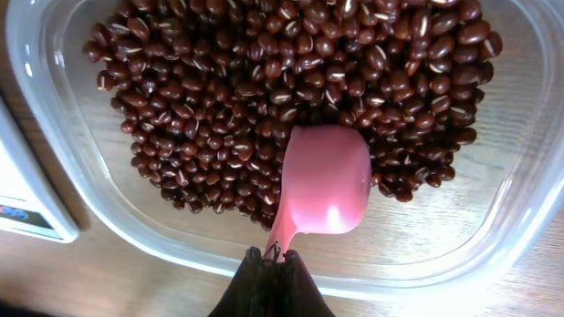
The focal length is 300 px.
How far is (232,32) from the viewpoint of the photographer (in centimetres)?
9.9

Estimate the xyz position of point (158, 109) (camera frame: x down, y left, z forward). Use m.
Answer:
(-0.020, 0.049, 0.117)

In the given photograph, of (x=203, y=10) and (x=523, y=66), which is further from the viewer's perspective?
(x=523, y=66)

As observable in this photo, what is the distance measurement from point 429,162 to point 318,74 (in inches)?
2.29

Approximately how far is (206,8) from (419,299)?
0.236 metres

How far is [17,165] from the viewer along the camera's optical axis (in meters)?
0.213

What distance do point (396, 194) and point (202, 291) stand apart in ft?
0.761

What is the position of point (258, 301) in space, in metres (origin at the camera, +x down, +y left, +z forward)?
(0.030, 0.005, 0.062)

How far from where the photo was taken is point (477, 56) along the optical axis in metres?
0.088

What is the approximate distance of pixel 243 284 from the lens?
7.0 centimetres

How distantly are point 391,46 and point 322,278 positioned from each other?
7.43 inches

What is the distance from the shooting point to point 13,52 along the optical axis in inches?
3.43

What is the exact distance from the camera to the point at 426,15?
83mm

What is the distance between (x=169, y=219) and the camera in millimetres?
238

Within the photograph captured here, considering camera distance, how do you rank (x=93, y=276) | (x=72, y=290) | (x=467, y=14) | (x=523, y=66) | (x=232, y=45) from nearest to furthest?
(x=467, y=14) < (x=232, y=45) < (x=523, y=66) < (x=93, y=276) < (x=72, y=290)

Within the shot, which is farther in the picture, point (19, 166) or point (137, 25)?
point (19, 166)

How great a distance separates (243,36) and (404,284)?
0.204 m

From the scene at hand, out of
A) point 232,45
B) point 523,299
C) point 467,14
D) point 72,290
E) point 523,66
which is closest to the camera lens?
point 467,14

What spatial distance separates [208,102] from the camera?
4.51 inches

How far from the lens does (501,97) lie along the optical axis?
0.438 ft

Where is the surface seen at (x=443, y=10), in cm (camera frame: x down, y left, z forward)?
(-4.2, -4.5, 8.3)
